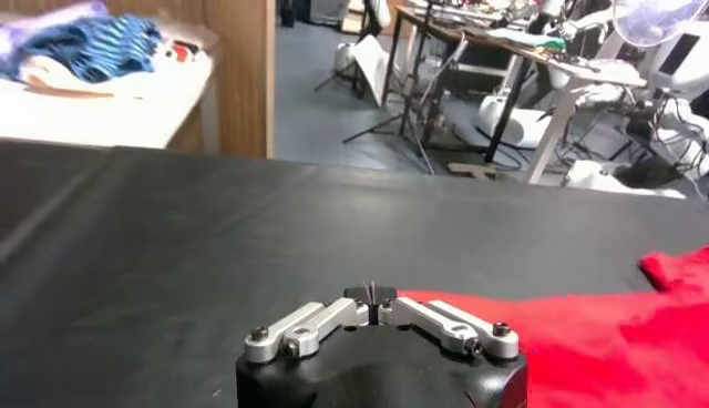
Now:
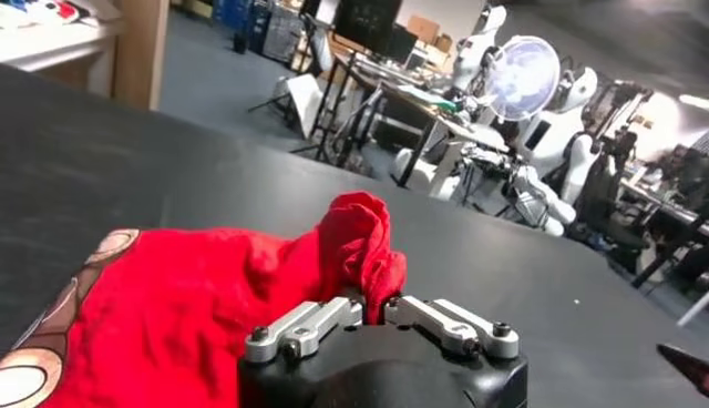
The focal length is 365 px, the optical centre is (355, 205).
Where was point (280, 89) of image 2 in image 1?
[342, 58]
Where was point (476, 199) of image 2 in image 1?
[577, 136]
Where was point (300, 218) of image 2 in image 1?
[560, 291]
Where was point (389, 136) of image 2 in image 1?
[463, 84]
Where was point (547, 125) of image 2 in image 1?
[694, 39]
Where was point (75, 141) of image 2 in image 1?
[289, 247]
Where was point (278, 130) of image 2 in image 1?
[350, 103]
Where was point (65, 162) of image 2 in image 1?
[302, 288]
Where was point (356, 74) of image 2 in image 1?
[432, 28]
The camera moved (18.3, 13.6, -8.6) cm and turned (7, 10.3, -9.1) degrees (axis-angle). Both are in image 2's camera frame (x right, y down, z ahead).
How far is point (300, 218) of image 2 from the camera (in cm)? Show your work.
Match in image 1: (560, 291)
Lens distortion: small
Without the rotation = (560, 291) rotated by (-7, -10.3, 9.1) degrees = (469, 357)
Disparity in x = 469 - 300 = 169 px
Pixels from centre = 469 - 355 = 114 px
Depth = (focal length * move right - pixels from centre * move ahead) / disparity = (365 * 18.3 - 114 * (-8.6)) / 169 = (6679.5 - (-980.4)) / 169 = 7659.9 / 169 = 45.3 cm
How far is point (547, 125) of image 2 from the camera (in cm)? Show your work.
Match in image 1: (694, 39)
Lens distortion: small
Without the rotation = (694, 39) rotated by (-7, -10.3, 9.1) degrees = (594, 149)
Disparity in x = 594 - 547 = 47 px
Pixels from centre = 594 - 355 = 239 px
Depth = (focal length * move right - pixels from centre * move ahead) / disparity = (365 * 18.3 - 239 * (-8.6)) / 47 = (6679.5 - (-2055.4)) / 47 = 8734.9 / 47 = 185.8 cm
